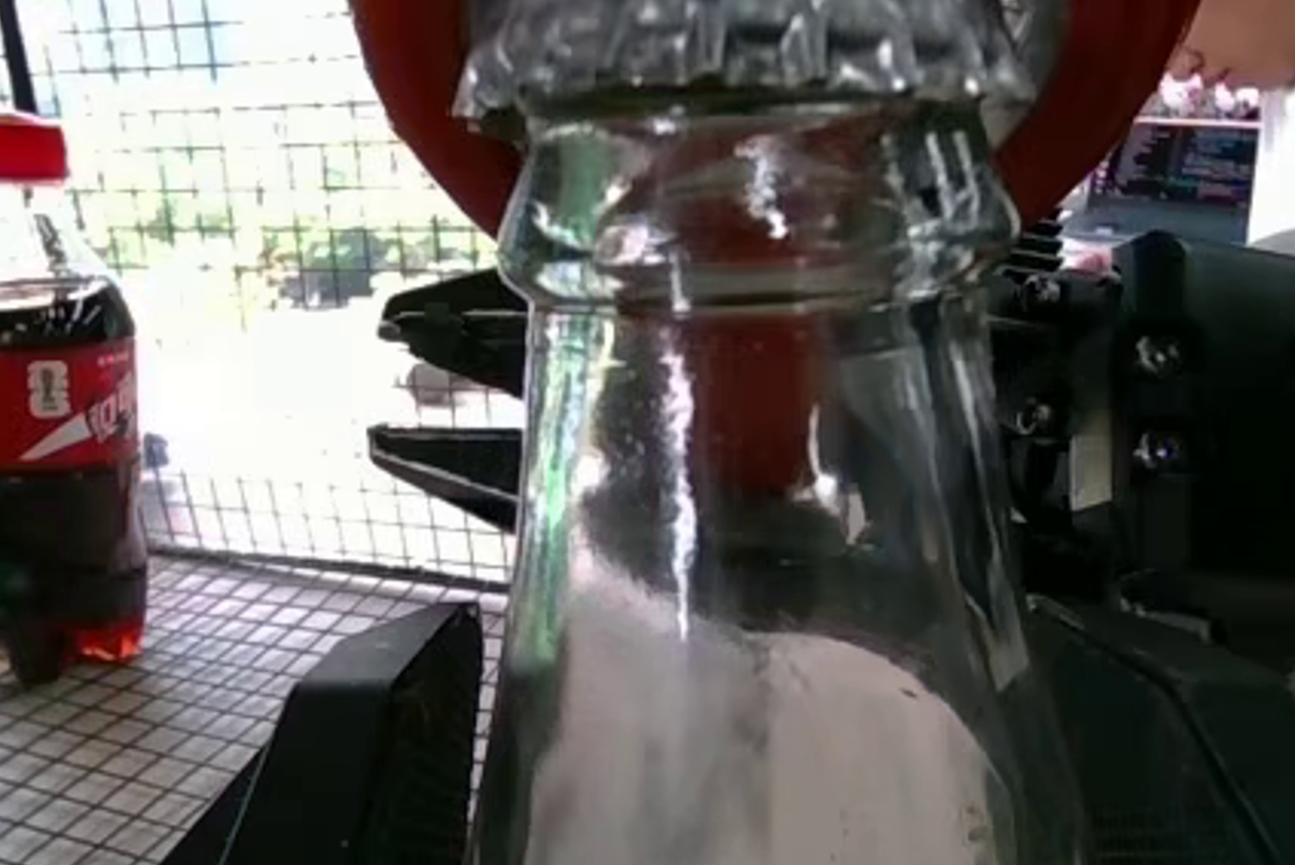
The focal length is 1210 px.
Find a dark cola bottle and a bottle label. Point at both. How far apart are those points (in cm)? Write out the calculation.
Dark cola bottle: pixel (16, 328), depth ≈ 33.2 cm
Bottle label: pixel (50, 404), depth ≈ 33.9 cm
Gap in the image plane ≈ 2.1 cm
Depth gap = 33.9 - 33.2 = 0.7 cm
Total distance = √(gap in the image plane² + depth gap²) = √(2.1² + 0.7²) = 2.2 cm
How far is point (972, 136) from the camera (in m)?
0.072
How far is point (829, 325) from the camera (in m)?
0.072
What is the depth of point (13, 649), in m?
0.363
